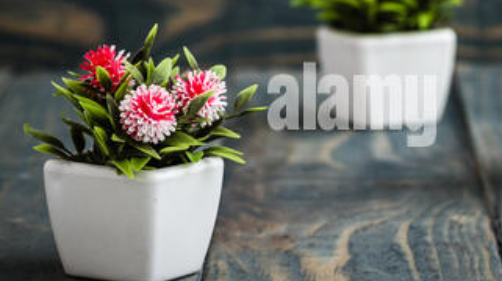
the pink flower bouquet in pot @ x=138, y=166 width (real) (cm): 9.8
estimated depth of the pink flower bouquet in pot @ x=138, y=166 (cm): 59.7
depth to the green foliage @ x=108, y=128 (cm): 61.2
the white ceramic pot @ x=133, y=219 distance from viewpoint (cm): 60.5
